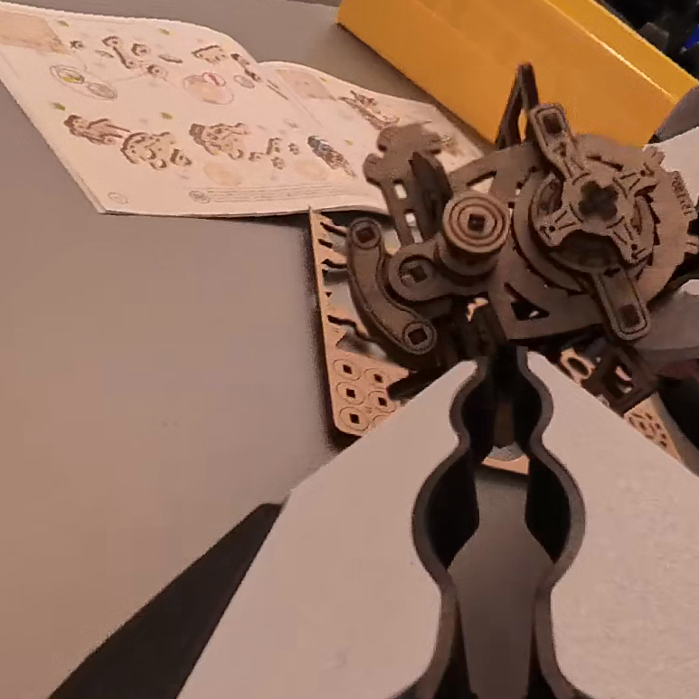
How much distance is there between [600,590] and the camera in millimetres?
75

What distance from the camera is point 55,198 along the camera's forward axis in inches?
11.12

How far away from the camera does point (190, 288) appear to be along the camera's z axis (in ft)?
0.90

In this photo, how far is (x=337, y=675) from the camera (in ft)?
0.23

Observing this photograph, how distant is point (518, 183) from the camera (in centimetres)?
15.0
